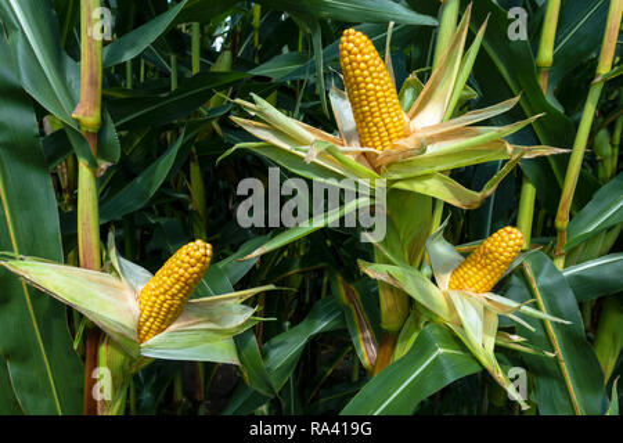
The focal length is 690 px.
<question>Does the green leaf at pixel (560, 339) surpass 10 cm in width?</question>
<answer>No</answer>
<question>How much jaw opening does the corn cob at pixel (370, 92) require? Report lengths in centimetres. Reply in plain English.</question>
<answer>Measured across, the corn cob at pixel (370, 92) comes to 4.3 cm.</answer>
